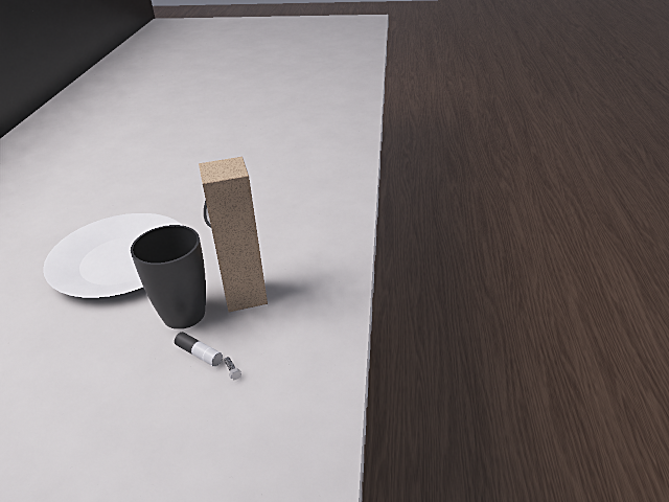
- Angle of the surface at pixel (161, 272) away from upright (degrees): 1
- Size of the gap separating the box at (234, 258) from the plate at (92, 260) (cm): 7.7
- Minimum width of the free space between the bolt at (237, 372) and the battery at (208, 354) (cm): 0.5
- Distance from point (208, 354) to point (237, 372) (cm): 4.5
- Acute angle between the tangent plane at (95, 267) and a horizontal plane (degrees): 0
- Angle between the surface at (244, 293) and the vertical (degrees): 0
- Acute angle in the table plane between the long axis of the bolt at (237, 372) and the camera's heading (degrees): 28
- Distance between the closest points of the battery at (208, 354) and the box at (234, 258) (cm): 6.5
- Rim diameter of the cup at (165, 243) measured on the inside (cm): 7.6
